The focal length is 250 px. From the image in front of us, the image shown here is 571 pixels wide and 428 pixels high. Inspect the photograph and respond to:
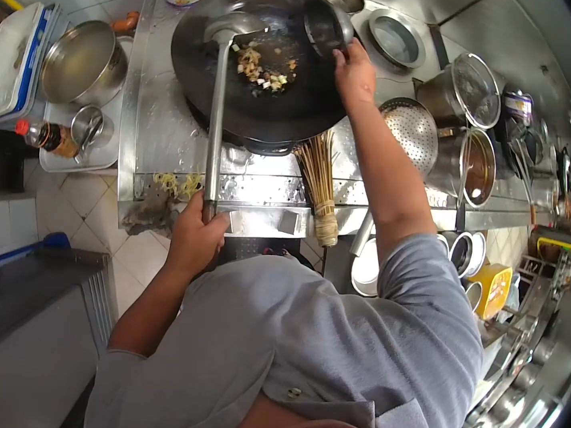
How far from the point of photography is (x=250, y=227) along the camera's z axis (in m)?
0.612

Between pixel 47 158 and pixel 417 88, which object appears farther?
pixel 417 88

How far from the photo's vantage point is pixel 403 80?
690 millimetres

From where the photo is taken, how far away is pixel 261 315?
273mm

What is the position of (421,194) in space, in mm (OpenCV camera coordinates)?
(207, -27, 330)

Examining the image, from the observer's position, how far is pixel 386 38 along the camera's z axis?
0.714 metres

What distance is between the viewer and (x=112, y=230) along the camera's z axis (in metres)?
1.193

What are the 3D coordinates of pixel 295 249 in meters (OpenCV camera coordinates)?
(0.057, 0.204, 1.418)

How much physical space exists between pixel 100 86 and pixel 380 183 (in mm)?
714

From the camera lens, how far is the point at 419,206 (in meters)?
0.326

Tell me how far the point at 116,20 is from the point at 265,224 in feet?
3.746

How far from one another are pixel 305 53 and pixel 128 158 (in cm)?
56.0

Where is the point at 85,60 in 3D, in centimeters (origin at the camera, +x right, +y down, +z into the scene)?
(-51.1, -41.1, 38.9)

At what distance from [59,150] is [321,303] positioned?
707 mm

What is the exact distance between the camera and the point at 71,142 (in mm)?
477

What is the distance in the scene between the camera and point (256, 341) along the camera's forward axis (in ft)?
0.743

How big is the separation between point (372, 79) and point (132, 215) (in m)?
0.615

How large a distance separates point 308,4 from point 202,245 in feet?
1.744

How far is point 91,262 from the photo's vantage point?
3.528 feet
